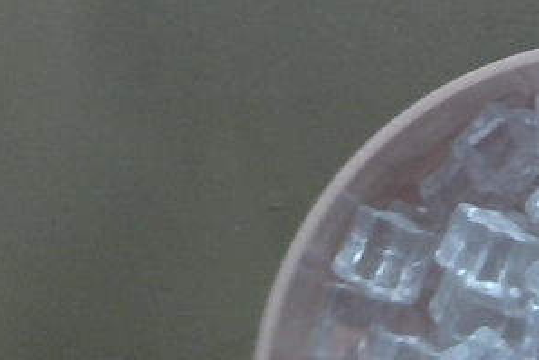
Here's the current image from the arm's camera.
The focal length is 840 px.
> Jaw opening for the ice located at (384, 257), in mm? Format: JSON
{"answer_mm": 27}
